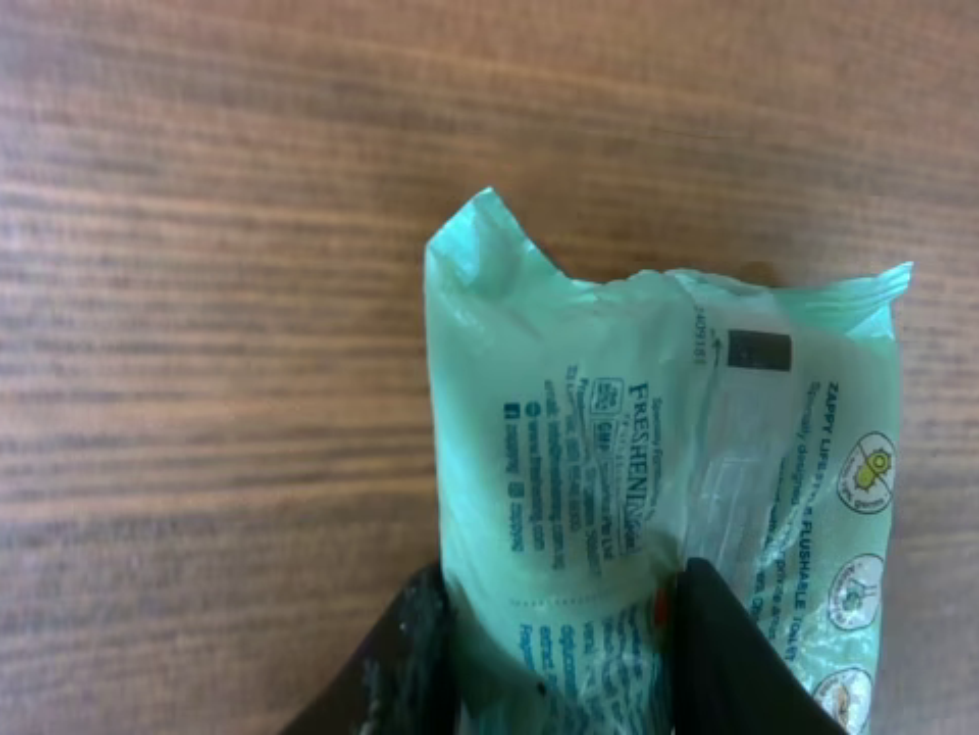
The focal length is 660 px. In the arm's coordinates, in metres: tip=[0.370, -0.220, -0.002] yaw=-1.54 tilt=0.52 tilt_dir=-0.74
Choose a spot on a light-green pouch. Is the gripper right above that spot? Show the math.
Light-green pouch: at (665, 405)
Going straight down, the gripper lands at: (572, 603)
Offset right in the picture ~ 0.008 m
Offset up in the picture ~ 0.030 m
Picture right, in the arm's axes = (cos(yaw), sin(yaw)) = (cos(-1.54), sin(-1.54)) = (0.031, -1.000)
Picture up, in the arm's axes = (-sin(yaw), cos(yaw)) = (1.000, 0.031)
Move = offset right * picture right + offset up * picture up = 0.008 * (0.031, -1.000) + 0.030 * (1.000, 0.031) = (0.030, -0.007) m
Target = tip + move = (0.370, -0.220) + (0.030, -0.007) = (0.400, -0.227) m
Distance to move = sqrt(0.030**2 + (-0.007)**2) = 0.031 m
Lined up (within 0.02 m)? 0.031 >= 0.02, so no
